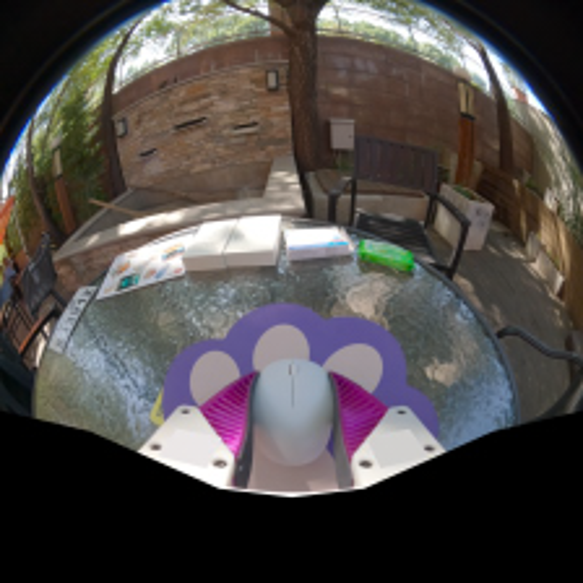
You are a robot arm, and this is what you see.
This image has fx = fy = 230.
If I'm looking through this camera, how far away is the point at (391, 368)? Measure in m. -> 0.21 meters.
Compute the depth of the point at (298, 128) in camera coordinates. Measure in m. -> 2.23 meters or so.
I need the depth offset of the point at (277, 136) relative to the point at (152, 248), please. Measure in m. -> My estimate is 1.94 meters.
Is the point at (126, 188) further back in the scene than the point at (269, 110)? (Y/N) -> Y
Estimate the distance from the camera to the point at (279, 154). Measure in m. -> It's roughly 2.53 meters from the lens.
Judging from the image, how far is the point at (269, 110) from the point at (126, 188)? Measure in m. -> Close to 2.46 meters.
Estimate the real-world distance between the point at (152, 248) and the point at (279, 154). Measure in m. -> Estimated: 2.67 meters.
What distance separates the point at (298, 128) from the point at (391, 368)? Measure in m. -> About 2.86 meters.
